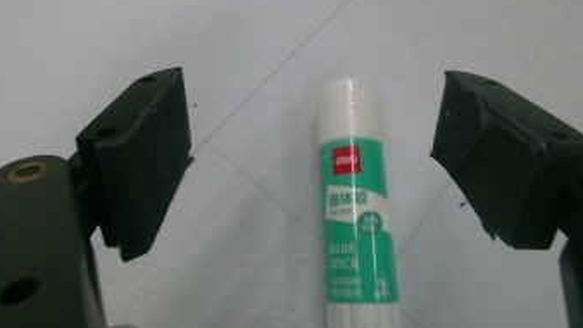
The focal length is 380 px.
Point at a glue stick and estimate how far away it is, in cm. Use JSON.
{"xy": [363, 313], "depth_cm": 11.9}
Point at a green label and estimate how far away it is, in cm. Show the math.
Pixel: (359, 259)
Edges: (351, 138), (363, 302)
Size in the image = sqrt((363 - 351)^2 + (302 - 138)^2) = 164 px
Actual size: about 5.5 cm
Distance from the camera = focal length * actual size / size in the image = 380 * 5.5 / 164 = 12.7 cm
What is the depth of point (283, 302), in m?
0.14
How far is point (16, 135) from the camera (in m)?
0.17
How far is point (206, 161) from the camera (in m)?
0.16
